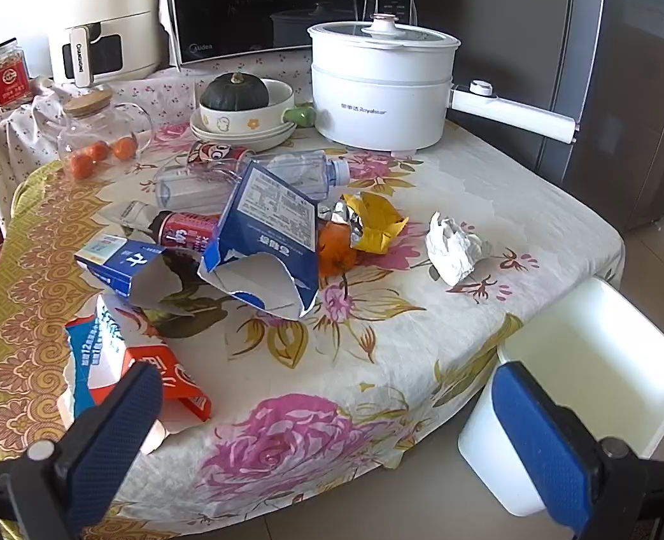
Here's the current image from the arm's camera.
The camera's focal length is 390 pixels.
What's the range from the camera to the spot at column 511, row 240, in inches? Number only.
16.5
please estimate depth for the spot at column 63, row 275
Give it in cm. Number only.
36.7
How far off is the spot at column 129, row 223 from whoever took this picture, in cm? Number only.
36.6
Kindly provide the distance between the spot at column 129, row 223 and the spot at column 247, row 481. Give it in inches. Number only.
10.8
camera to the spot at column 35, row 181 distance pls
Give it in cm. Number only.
51.6
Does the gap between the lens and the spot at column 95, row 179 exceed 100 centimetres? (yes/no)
No
